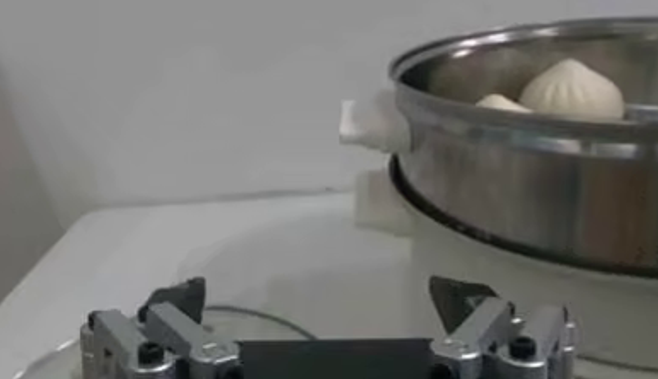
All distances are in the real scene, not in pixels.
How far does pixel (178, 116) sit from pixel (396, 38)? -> about 28.9 centimetres
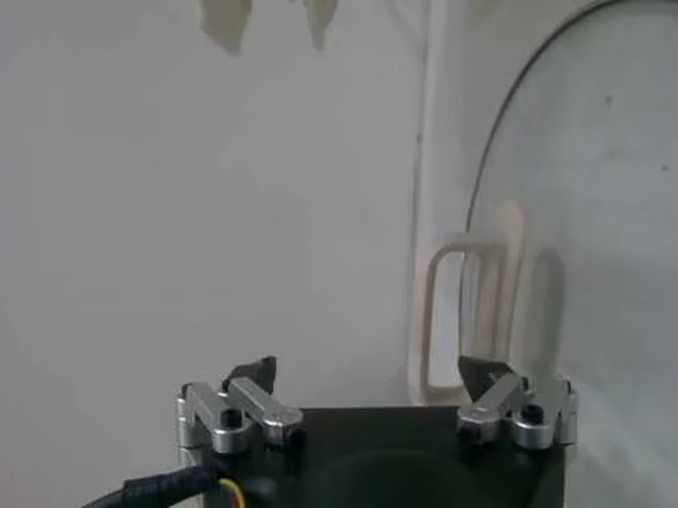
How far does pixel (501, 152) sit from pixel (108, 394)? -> about 62.7 centimetres
